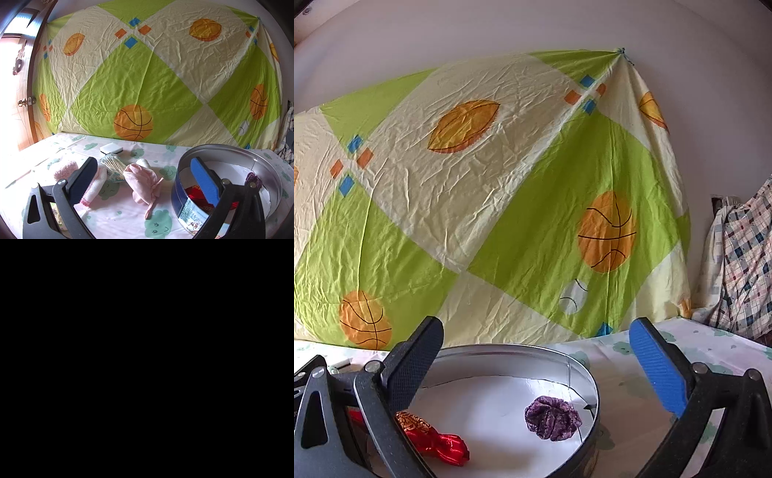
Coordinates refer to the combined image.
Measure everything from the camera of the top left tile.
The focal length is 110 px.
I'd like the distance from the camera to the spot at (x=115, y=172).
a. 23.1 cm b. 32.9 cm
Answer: a
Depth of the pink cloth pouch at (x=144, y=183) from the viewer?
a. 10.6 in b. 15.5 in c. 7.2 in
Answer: c
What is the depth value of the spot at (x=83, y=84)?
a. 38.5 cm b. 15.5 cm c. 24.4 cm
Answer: a
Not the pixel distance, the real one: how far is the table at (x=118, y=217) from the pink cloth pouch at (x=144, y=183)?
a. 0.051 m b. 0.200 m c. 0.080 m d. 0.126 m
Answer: c
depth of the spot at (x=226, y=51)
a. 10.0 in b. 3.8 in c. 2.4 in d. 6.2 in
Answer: a
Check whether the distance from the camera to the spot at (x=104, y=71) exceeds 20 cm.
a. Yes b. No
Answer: a
